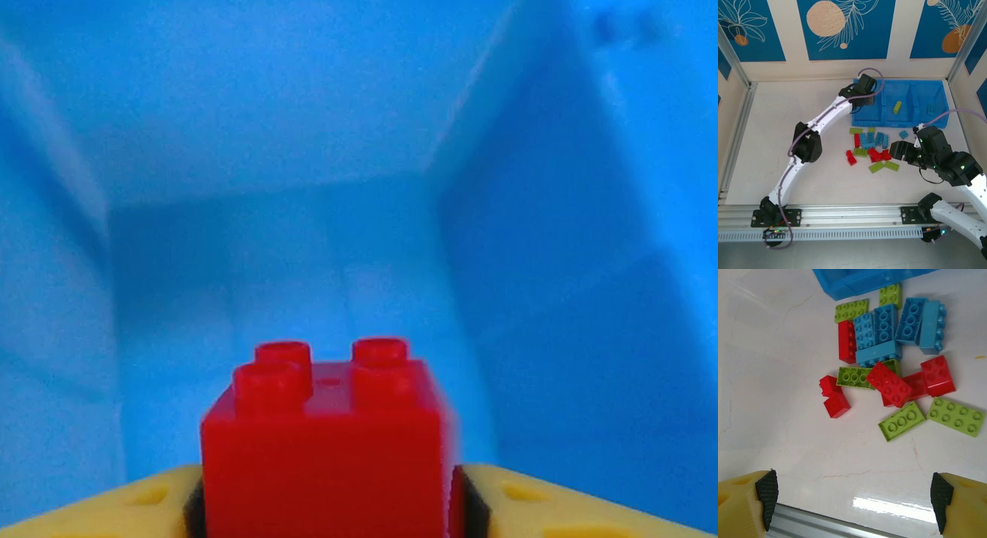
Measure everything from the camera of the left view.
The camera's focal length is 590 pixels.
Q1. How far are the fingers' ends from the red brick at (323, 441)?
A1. 0.031m.

